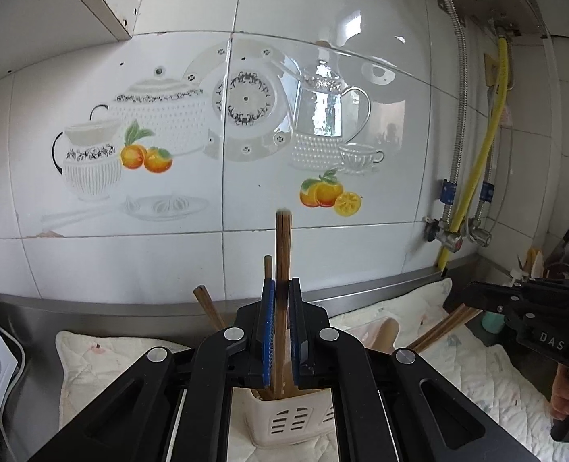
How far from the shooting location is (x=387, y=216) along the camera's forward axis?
0.385 metres

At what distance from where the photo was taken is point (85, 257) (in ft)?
0.847

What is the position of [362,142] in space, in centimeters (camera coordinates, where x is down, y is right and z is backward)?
(-12.3, 10.9, -32.2)

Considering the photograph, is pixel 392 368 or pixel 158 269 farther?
pixel 158 269

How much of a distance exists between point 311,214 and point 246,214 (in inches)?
3.52

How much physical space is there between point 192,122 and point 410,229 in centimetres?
39.4

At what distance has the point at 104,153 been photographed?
0.738 ft

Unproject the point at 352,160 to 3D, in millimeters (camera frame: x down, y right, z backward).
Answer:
(-98, 95, -328)

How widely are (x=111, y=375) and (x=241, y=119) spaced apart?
1.381 feet

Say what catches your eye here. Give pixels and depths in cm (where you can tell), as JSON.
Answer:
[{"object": "white slotted holder", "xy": [295, 425], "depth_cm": 21.1}, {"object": "upright wooden chopstick", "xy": [281, 243]}]

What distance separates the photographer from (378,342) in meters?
0.284

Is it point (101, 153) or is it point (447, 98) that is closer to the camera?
point (101, 153)

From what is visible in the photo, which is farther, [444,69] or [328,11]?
[444,69]

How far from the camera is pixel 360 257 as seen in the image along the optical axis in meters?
0.398

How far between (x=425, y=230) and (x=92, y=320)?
597 millimetres

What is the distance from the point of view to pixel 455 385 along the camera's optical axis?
0.291 meters

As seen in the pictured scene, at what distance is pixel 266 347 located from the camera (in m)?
0.077

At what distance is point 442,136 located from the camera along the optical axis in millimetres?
364
